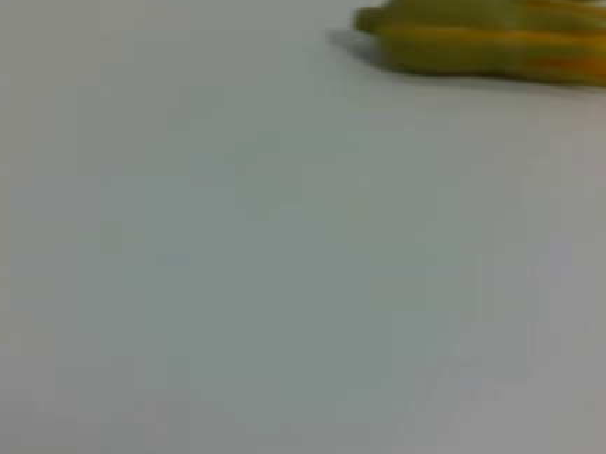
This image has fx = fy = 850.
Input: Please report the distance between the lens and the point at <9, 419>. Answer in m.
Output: 0.344 m
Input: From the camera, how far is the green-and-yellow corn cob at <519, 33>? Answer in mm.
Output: 469 mm
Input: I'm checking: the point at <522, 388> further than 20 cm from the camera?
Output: yep
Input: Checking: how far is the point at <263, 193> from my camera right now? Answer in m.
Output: 0.435 m
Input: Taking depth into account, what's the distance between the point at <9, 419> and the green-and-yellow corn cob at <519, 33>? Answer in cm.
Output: 32.3 cm
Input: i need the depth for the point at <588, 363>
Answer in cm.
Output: 37.8 cm
